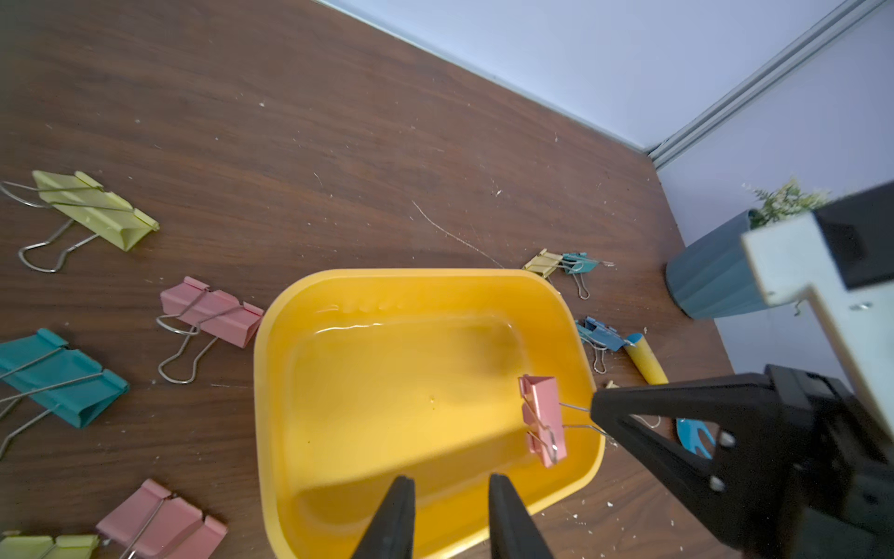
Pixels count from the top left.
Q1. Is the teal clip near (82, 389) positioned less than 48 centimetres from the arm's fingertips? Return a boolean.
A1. true

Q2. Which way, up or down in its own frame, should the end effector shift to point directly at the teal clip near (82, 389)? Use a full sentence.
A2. For pointing at the teal clip near (82, 389), the required vertical shift in the gripper's frame is down.

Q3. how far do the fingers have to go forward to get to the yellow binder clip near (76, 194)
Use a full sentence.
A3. Along the tool axis, the yellow binder clip near (76, 194) sits beyond the tool tip by 13.8 centimetres.

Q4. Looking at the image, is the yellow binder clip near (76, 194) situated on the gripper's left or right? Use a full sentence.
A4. Relative to the gripper, the yellow binder clip near (76, 194) is on the left.

